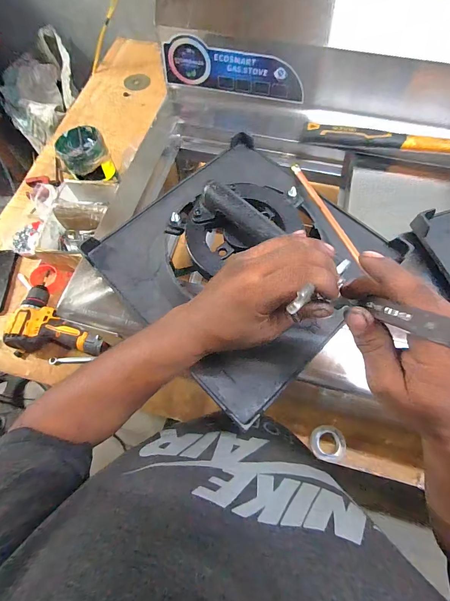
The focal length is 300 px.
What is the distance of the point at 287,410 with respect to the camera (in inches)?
25.29

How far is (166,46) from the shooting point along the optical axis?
0.48 m

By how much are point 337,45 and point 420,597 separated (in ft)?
2.08

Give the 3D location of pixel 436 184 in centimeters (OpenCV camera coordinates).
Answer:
(31.8, -17.4, 45.4)

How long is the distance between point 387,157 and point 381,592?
0.51 m

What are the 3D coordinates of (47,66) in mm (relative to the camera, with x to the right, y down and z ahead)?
(-690, -908, 1176)

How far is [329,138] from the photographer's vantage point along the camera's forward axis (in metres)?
0.47

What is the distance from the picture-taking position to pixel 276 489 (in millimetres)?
264

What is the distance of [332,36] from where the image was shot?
1.464ft

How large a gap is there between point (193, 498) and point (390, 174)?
0.49 metres

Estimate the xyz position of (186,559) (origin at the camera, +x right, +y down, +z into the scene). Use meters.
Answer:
(-0.024, 0.160, 0.187)

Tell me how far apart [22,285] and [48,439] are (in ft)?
1.81

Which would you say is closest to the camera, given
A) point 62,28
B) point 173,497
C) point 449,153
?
point 173,497

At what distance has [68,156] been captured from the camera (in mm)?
707

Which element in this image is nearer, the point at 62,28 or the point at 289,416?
the point at 289,416

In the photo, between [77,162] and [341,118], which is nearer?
[341,118]

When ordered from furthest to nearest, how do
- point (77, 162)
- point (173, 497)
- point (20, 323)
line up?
point (77, 162), point (20, 323), point (173, 497)

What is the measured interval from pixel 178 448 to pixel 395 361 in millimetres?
224

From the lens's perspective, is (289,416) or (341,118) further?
(289,416)

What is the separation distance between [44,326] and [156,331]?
1.530 ft

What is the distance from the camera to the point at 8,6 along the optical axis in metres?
1.03

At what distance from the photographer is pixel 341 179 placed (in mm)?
497

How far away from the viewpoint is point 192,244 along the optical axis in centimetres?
33.8
